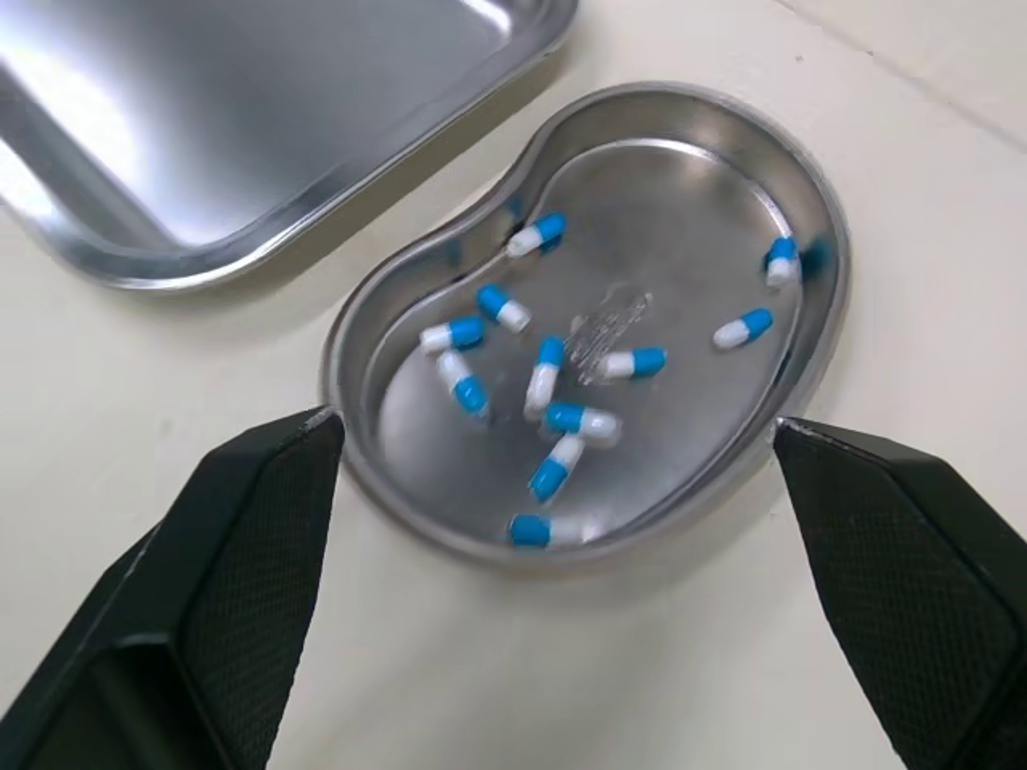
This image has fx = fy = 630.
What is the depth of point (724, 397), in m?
0.192
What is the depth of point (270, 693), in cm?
7.1
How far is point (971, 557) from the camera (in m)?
0.061
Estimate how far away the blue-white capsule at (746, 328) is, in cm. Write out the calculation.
Real size ≈ 1.9 cm
Edge pixels: (715, 344), (771, 316)
Apparent size = √((771 − 715)² + (344 − 316)²) = 63 px
Depth = focal length × real size / apparent size = 630 × 1.9 / 63 = 19.0 cm
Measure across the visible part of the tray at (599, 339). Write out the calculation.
Real size ≈ 11.2 cm
Edge pixels: (479, 200), (729, 490)
Apparent size = √((729 − 479)² + (490 − 200)²) = 383 px
